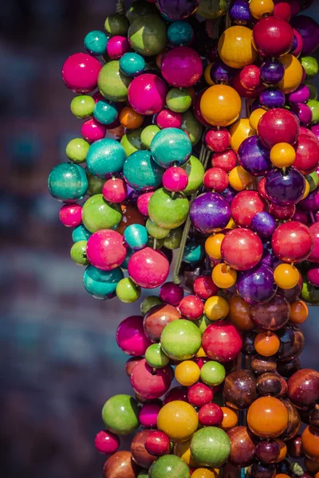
Looking at the turquoise bead at (171,147), how wide is it?
a. 1.9 centimeters
b. 3.9 centimeters
c. 0.9 centimeters
a
Measure how far the yellow bead at (220,105) and the magenta bead at (147,94) are from each other.
a. 1.8 centimeters
b. 3.6 centimeters
b
Check whether the width of the yellow bead at (220,105) is under 4 centimeters.
a. No
b. Yes
b
Determine the physical width of the magenta bead at (147,94). Use centimeters.
2.0 centimeters
Looking at the purple bead at (210,213), how wide is it?
a. 0.9 centimeters
b. 9.1 centimeters
c. 1.9 centimeters
d. 4.2 centimeters
c
Could you tell me the width of the green bead at (121,414)? Use centimeters.
2.0 centimeters
